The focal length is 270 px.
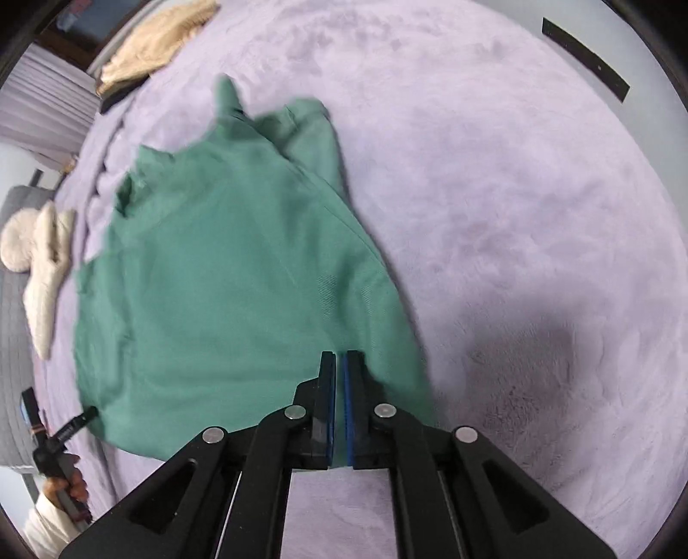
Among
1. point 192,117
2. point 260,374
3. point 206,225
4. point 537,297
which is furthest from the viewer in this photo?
point 192,117

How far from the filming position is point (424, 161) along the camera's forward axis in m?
0.136

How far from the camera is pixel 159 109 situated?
13.12 inches

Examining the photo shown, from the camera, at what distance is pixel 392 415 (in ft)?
0.244

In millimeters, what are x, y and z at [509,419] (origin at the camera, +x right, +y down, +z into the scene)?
(85, 62, 99)

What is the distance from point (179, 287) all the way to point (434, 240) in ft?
0.607

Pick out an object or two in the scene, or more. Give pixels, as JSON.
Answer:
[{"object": "tan knitted garment", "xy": [155, 43]}]

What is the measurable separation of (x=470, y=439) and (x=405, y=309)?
80mm

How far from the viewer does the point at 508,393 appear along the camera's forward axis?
103mm

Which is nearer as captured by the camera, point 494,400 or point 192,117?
point 494,400

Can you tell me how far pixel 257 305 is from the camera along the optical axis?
15.1 cm

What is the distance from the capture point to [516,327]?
0.348ft

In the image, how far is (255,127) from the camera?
17.6cm

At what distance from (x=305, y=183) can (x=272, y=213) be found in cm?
2.7

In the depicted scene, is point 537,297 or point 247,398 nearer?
point 537,297

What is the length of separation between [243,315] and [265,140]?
127 millimetres

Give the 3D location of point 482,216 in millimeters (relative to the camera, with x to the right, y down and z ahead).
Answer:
(76, -40, 119)

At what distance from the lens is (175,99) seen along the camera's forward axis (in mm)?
307
